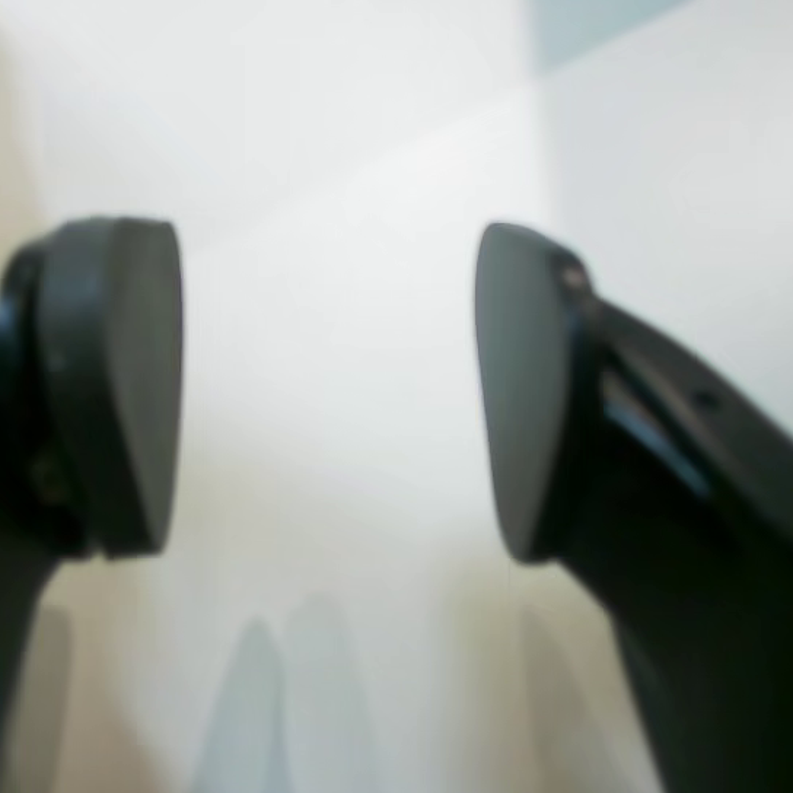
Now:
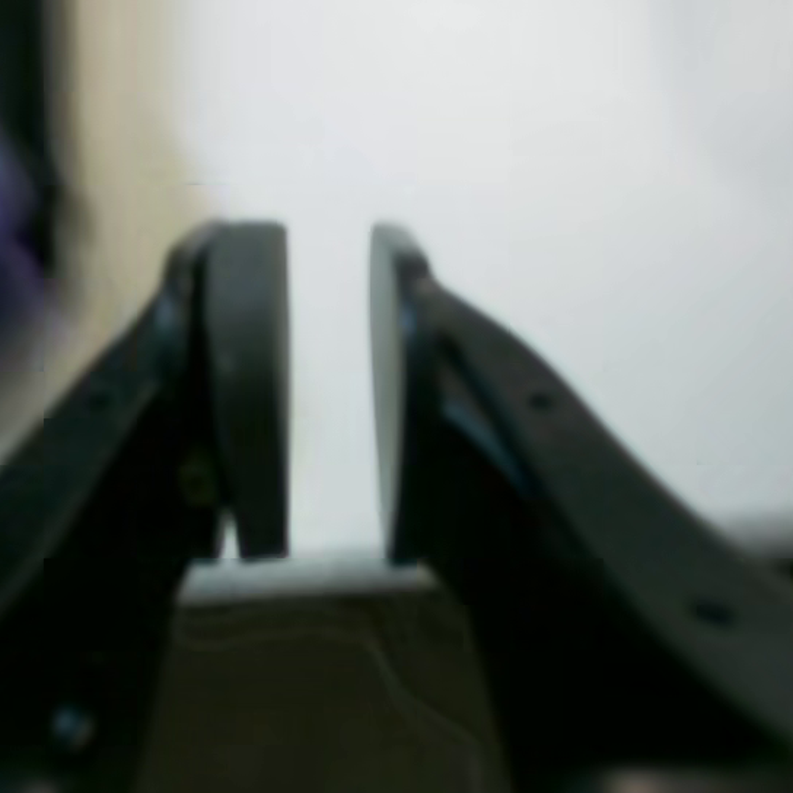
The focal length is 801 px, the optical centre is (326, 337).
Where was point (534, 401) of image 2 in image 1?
on the gripper
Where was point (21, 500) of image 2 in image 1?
on the gripper
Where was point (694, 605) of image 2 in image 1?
on the gripper
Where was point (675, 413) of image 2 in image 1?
out of view
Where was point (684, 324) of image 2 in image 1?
out of view
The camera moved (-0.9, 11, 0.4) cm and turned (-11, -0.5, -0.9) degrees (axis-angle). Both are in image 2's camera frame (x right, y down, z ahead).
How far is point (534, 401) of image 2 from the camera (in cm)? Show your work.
Same point in image 1: it moves with the camera, so can't triangulate
Depth by eye ≈ 8.3 cm
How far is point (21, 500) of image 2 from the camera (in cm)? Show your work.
Same point in image 1: it moves with the camera, so can't triangulate
Depth by eye ≈ 6.9 cm
